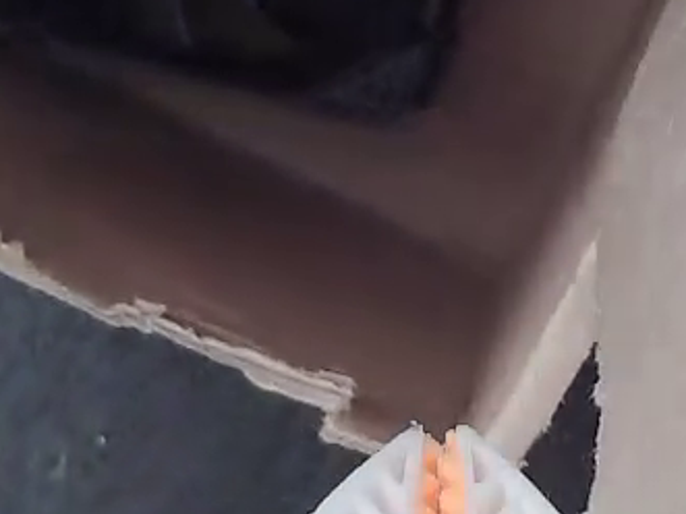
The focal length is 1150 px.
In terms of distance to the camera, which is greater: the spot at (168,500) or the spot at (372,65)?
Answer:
The farther one is the spot at (168,500).
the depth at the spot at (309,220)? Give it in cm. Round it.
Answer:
Its depth is about 20 cm.
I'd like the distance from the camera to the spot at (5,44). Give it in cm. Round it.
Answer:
It's roughly 21 cm from the lens.
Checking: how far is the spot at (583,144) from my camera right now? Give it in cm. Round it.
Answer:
The camera is 21 cm from the spot at (583,144).
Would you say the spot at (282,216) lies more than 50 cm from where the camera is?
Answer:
no
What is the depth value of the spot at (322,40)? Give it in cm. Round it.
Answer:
The spot at (322,40) sits about 20 cm away.
